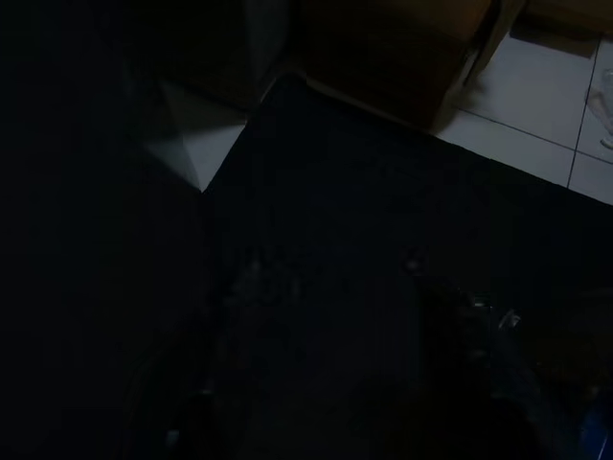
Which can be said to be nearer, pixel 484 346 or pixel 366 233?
pixel 484 346

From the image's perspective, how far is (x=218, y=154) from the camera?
0.85m

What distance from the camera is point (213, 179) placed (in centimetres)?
82.5

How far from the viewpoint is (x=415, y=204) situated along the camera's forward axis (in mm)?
813

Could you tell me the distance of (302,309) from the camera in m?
0.72

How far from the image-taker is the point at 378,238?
0.78 m

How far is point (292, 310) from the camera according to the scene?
716 millimetres

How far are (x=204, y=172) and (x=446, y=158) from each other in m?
0.53

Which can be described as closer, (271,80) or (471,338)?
(471,338)

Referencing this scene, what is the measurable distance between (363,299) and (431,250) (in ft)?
0.56

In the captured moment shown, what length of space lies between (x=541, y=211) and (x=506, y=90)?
31.0 centimetres

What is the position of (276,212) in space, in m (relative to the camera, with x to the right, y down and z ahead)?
(-0.068, -0.034, 0.799)

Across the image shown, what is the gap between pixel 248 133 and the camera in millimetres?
876

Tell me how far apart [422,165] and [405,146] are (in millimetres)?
61

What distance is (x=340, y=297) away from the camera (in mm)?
729

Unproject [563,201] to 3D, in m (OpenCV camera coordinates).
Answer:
(0.545, -0.059, 0.834)

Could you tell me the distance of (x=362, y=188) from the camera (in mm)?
828

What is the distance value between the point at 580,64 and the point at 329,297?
880mm

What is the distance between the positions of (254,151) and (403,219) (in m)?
0.35

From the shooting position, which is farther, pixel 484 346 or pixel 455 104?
pixel 455 104

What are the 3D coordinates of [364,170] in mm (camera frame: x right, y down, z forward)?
(118, -128, 848)
